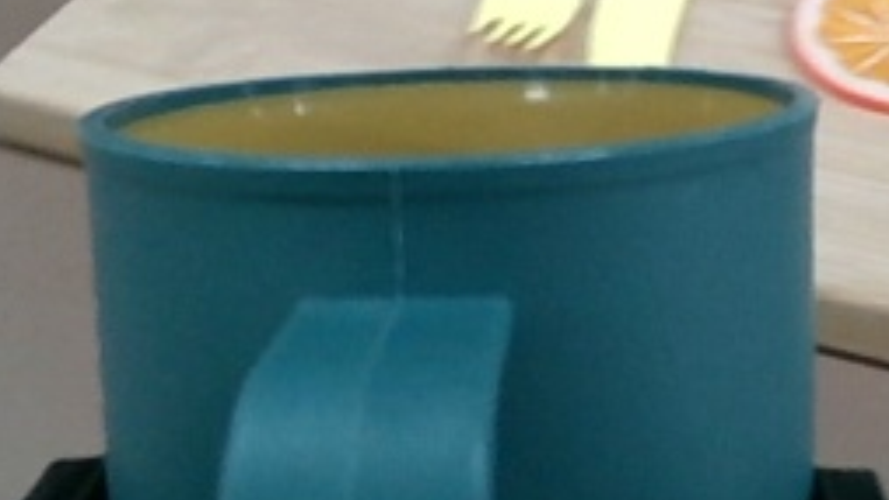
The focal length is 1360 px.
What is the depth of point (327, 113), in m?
0.166
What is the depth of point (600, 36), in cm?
35.6
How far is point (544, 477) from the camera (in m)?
0.112
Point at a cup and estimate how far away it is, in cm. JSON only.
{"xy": [456, 333], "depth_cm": 10.6}
